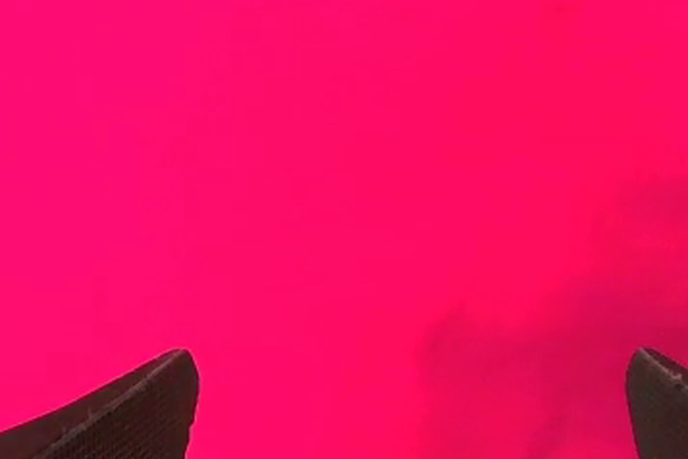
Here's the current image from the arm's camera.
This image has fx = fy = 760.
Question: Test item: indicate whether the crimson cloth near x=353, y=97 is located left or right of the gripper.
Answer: left

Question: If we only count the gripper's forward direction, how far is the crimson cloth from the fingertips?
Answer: 0.094 m

